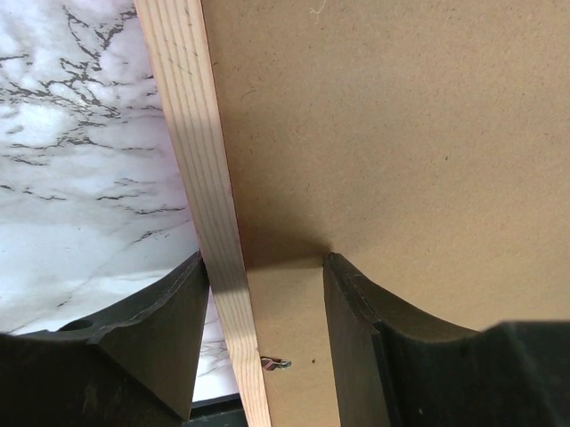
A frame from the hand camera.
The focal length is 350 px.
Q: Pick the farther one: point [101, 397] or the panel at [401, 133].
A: It's the panel at [401, 133].
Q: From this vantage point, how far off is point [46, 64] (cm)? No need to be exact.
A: Maybe 9cm.
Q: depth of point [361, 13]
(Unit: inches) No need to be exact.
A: Approximately 4in.
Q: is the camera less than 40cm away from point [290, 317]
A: yep
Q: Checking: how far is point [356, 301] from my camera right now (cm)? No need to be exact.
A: Maybe 9cm.
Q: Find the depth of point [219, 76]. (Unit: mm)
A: 104mm from the camera.
